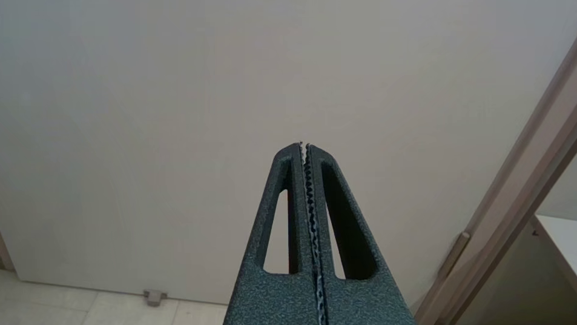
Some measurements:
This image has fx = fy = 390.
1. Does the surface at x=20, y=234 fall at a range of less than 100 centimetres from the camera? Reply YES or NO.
YES
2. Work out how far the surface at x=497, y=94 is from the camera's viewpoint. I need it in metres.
It's 0.565 metres away.
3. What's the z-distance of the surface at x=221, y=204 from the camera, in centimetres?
About 69.9 centimetres from the camera.
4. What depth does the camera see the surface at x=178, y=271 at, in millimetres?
I'd estimate 809 millimetres.
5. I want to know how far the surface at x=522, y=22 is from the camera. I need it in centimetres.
The depth is 50.9 centimetres.
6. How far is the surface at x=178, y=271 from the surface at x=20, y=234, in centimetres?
It comes to 33.8 centimetres.
